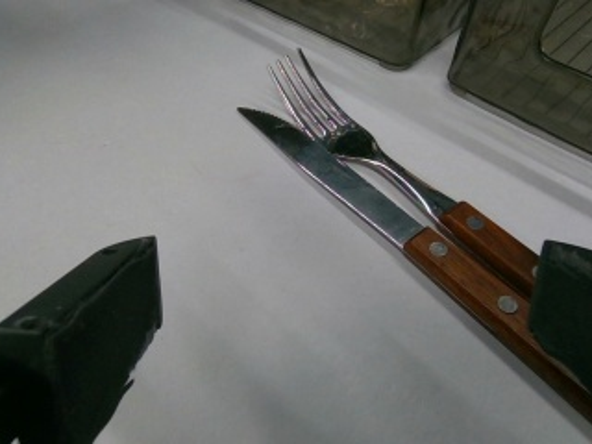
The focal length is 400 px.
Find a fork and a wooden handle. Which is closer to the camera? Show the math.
Fork: at (324, 121), depth ≈ 18.8 cm
Wooden handle: at (481, 235), depth ≈ 14.0 cm
Compare the depths: 14.0 < 18.8
Answer: wooden handle
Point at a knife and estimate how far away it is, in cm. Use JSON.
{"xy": [493, 302], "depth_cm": 12.5}
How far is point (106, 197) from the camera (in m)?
0.164
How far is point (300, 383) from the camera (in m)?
0.118
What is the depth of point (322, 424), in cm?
11.2
